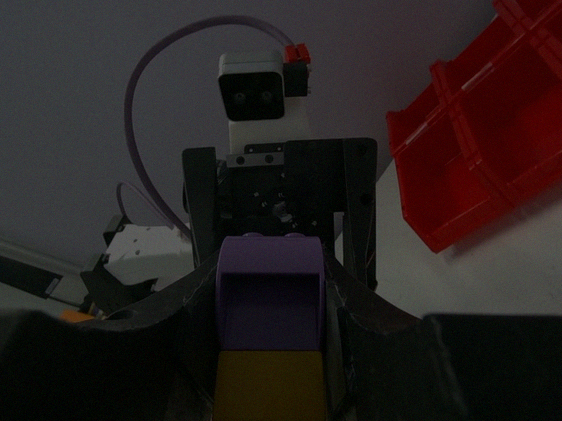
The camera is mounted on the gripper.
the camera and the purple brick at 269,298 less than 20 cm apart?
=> Yep.
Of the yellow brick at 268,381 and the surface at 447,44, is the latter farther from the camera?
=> Yep.
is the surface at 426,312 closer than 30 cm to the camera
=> Nope.
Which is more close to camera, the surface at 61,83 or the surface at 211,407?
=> surface at 211,407
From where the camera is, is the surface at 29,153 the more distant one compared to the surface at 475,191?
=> Yep.
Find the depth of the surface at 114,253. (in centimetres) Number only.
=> 41.9
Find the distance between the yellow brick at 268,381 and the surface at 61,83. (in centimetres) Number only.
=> 74.6
